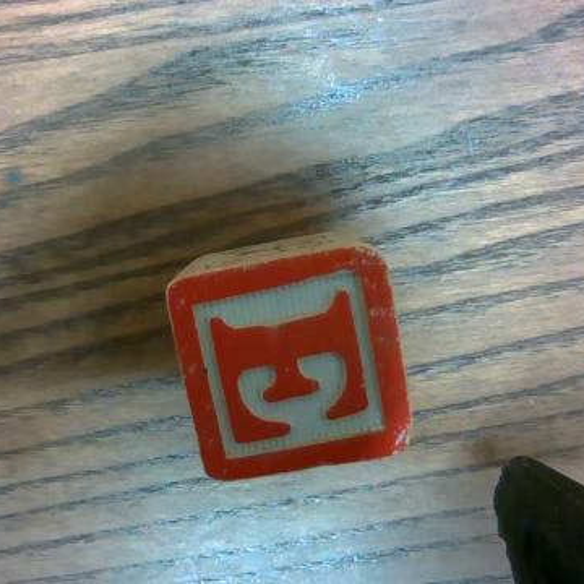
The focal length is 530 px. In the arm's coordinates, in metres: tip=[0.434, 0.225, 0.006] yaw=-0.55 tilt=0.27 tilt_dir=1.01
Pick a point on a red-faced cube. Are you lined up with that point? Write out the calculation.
Red-faced cube: at (289, 357)
Where the gripper would land: (245, 453)
Offset right in the image ~ 0.006 m
Offset up in the image ~ 0.028 m
Image right, in the arm's axes = (cos(yaw), sin(yaw)) = (cos(-0.55), sin(-0.55)) = (0.853, -0.523)
Image up, in the arm's axes = (-sin(yaw), cos(yaw)) = (0.523, 0.853)
Move = offset right * image right + offset up * image up = 0.006 * (0.853, -0.523) + 0.028 * (0.523, 0.853) = (0.020, 0.021) m
New position = tip + move = (0.434, 0.225) + (0.020, 0.021) = (0.454, 0.246) m
Length of the move = sqrt(0.020**2 + 0.021**2) = 0.029 m
Lined up (within 0.02 m)? 0.029 >= 0.02, so no
